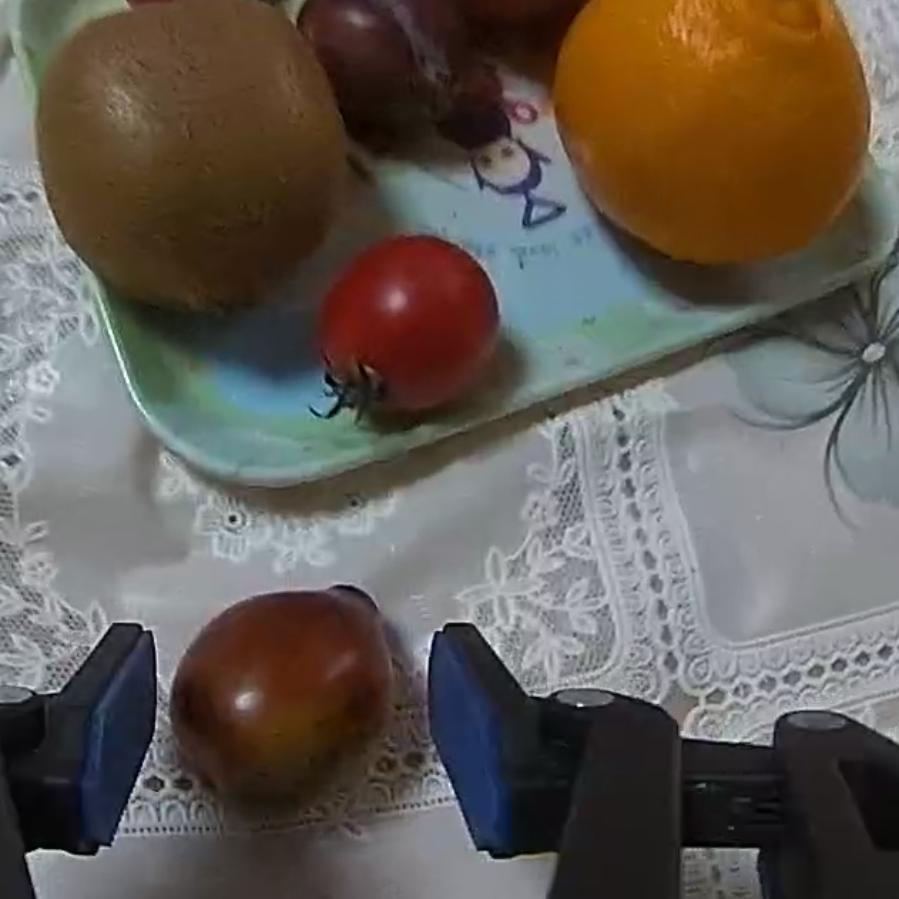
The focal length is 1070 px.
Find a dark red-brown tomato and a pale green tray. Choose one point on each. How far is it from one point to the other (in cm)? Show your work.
Dark red-brown tomato: at (279, 710), depth ≈ 16.2 cm
Pale green tray: at (572, 361), depth ≈ 21.1 cm
Gap in the image plane ≈ 8.1 cm
Depth gap = 21.1 - 16.2 = 4.9 cm
Distance = √(gap in the image plane² + depth gap²) = √(8.1² + 4.9²) = 9.5 cm
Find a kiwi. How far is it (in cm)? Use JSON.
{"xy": [193, 146], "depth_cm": 18.4}
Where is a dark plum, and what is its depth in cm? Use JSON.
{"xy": [385, 34], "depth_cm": 21.5}
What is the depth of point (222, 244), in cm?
18.9
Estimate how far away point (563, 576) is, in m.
0.196
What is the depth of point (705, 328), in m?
0.211
